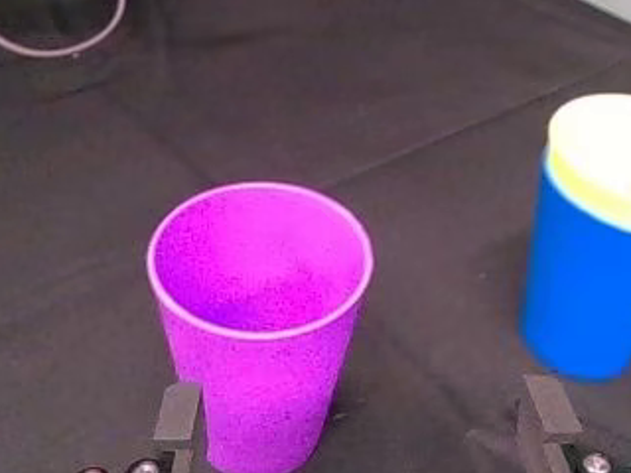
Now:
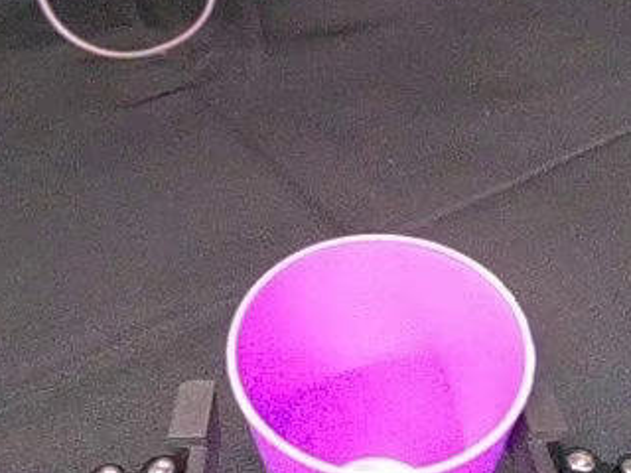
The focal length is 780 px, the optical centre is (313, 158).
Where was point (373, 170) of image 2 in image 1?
[262, 153]
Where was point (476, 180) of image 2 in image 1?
[348, 161]
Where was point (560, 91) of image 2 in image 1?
[422, 91]
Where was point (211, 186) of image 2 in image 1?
[122, 166]
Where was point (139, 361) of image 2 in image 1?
[61, 305]
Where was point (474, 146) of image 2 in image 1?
[348, 135]
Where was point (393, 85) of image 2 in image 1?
[281, 85]
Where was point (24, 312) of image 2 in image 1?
out of view
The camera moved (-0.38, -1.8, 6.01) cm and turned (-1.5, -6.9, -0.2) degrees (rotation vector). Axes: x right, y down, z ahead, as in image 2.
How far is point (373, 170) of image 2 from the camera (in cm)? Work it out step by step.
In image 1: (262, 153)
Lens distortion: small
Corrected for the turn = (262, 153) rotated by (1.5, 6.9, 0.2) degrees = (356, 133)
Shift in y = 133 − 170 = -37 px
Pixels from centre = 133 − 158 = -25 px
Depth = (focal length × move down − pixels from centre × move ahead) / shift = (780 × (-1.8) − (-25) × 6.01) / (-37) = (-1404 − (-150.25)) / (-37) = -1253.75 / (-37) = 33.9 cm
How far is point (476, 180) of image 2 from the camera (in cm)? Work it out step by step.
In image 1: (348, 161)
Lens distortion: small
Corrected for the turn = (348, 161) rotated by (1.5, 6.9, 0.2) degrees = (443, 141)
Shift in y = 141 − 180 = -39 px
Pixels from centre = 141 − 158 = -17 px
Depth = (focal length × move down − pixels from centre × move ahead) / shift = (780 × (-1.8) − (-17) × 6.01) / (-39) = (-1404 − (-102.17)) / (-39) = -1301.83 / (-39) = 33.4 cm
